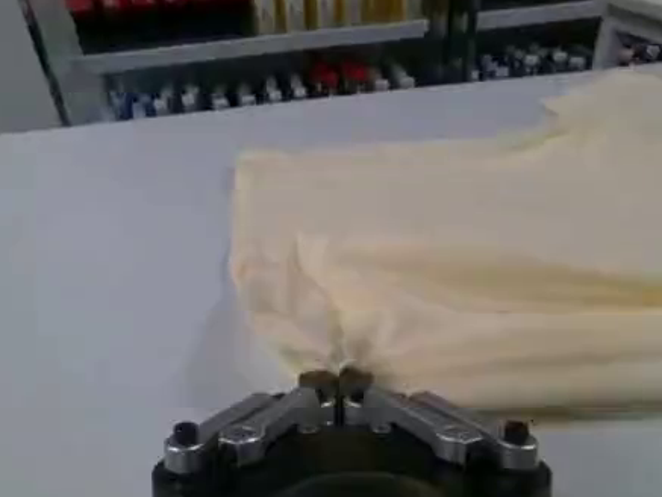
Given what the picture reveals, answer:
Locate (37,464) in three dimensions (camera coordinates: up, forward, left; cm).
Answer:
(-9.1, 20.2, 12.4)

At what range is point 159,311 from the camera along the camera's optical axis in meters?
0.283

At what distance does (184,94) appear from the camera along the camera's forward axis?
132.0cm

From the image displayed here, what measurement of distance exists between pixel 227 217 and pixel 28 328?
0.152 meters

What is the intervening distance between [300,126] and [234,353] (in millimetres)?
319

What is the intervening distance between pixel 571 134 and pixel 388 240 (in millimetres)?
245

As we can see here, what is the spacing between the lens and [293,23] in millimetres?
1233

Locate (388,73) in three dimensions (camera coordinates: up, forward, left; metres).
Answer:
(0.498, 1.439, -0.162)

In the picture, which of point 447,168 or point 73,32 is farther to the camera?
point 73,32

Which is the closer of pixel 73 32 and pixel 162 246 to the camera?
pixel 162 246

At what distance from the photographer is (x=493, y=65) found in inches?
55.98

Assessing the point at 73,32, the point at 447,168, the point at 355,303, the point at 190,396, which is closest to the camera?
the point at 190,396

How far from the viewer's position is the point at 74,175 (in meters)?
0.445

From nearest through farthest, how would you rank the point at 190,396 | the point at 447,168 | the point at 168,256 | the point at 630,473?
the point at 630,473 < the point at 190,396 < the point at 168,256 < the point at 447,168

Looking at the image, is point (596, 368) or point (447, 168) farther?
point (447, 168)

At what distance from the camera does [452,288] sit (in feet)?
0.999

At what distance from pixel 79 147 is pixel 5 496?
392 mm

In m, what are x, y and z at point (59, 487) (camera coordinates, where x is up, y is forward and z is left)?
(-0.096, 0.193, 0.110)

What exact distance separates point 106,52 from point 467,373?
1228mm

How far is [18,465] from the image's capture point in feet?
0.661

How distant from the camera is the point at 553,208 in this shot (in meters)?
0.365

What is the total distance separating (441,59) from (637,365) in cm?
116.9

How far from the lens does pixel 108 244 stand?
0.345 metres
